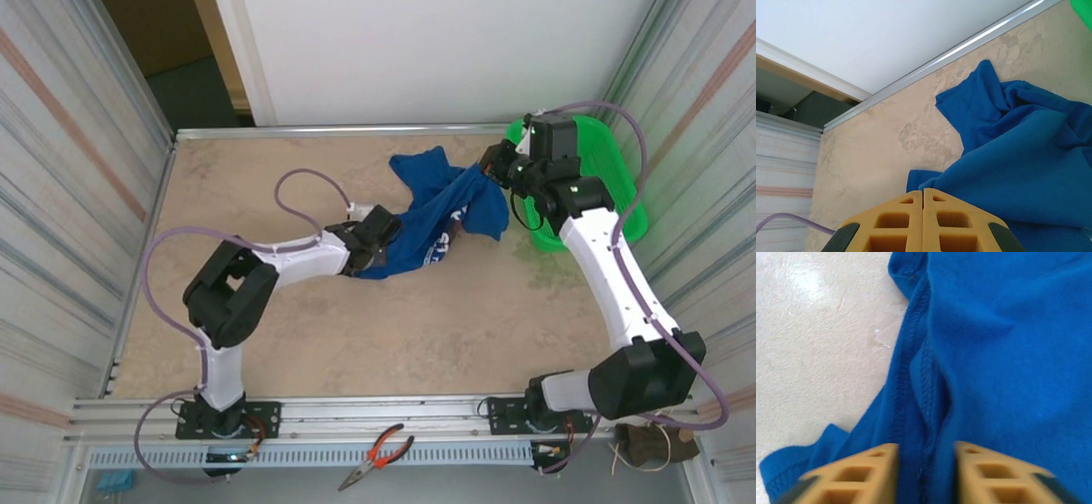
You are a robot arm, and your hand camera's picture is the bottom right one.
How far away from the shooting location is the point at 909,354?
111 mm

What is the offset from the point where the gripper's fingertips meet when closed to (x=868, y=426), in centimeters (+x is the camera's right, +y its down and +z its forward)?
(-2.9, -0.8, 1.4)

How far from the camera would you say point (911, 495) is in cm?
9.4

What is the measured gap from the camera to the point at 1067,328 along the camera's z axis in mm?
116

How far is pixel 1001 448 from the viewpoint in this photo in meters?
0.105

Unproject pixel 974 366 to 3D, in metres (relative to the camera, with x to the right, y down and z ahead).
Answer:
(0.029, -0.006, 0.113)

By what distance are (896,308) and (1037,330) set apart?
3.25 inches

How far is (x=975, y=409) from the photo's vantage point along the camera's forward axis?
0.109 metres

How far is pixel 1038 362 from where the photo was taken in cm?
11.4

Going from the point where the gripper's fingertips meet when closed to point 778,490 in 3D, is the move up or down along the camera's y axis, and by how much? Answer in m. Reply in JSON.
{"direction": "down", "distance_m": 0.023}

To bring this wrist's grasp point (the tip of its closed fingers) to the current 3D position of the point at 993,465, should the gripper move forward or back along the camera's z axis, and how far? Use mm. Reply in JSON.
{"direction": "back", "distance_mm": 22}

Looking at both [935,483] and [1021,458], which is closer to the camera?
[935,483]

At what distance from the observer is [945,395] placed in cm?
10.2

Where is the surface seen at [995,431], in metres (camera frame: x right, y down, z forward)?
(0.039, 0.029, 0.107)

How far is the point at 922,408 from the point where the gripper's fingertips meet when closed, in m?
0.020

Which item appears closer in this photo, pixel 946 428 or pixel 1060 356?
pixel 946 428

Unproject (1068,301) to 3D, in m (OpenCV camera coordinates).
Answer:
(0.084, -0.043, 0.117)

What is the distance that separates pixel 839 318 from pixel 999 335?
9.4cm

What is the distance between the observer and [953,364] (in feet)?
0.363

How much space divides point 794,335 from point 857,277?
0.052 meters

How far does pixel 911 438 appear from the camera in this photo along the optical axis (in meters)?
0.100

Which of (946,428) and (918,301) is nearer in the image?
(946,428)

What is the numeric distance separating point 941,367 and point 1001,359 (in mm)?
38

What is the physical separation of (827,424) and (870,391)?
3.1 cm

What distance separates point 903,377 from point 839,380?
3.9 centimetres
